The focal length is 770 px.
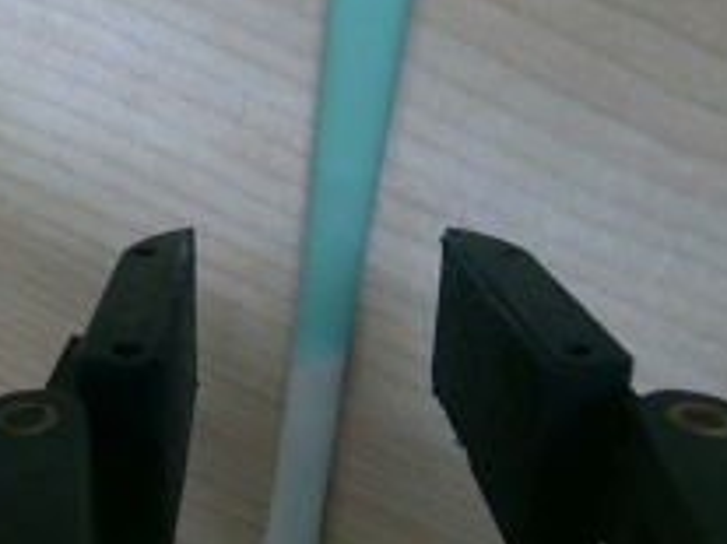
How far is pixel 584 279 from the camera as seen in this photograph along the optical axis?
0.142 meters

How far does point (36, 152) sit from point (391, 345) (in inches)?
2.85

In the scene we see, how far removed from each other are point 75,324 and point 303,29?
0.220 feet

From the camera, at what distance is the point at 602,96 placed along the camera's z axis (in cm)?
14.3

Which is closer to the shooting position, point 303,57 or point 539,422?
point 539,422

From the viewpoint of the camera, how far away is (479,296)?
88 millimetres

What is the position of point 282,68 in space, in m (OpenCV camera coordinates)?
(-0.015, -0.037, 0.136)

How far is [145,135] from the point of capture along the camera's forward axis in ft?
0.436

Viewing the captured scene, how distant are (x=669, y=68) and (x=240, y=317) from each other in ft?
0.292

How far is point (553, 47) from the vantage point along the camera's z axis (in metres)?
0.142

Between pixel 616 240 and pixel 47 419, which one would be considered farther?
pixel 616 240

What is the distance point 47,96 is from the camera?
13.1 cm

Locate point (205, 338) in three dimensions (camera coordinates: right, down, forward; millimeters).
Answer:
(-28, 12, 133)

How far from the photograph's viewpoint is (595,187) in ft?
0.468

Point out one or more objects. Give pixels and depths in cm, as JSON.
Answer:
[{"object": "spoon", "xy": [356, 152], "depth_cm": 13.5}]

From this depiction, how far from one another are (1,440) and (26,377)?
0.073m

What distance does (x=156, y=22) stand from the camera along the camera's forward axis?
5.25 inches
